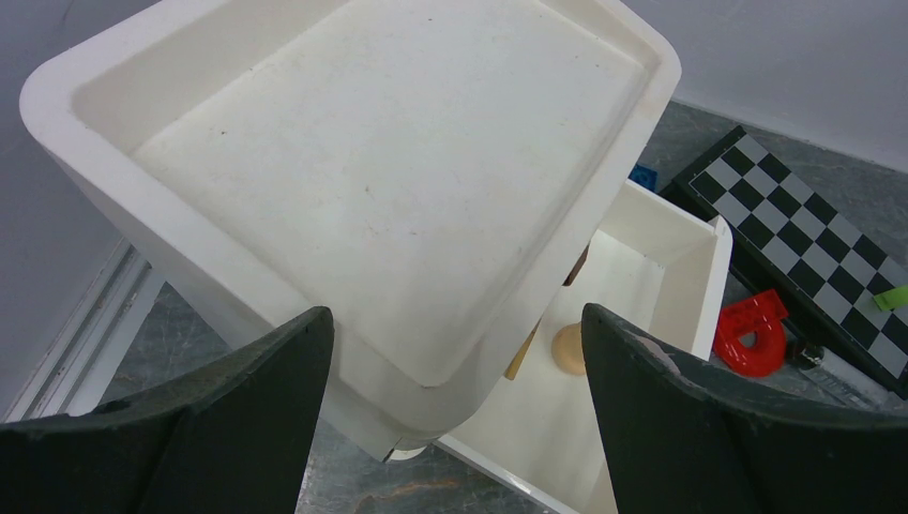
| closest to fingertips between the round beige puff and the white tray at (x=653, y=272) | the round beige puff |
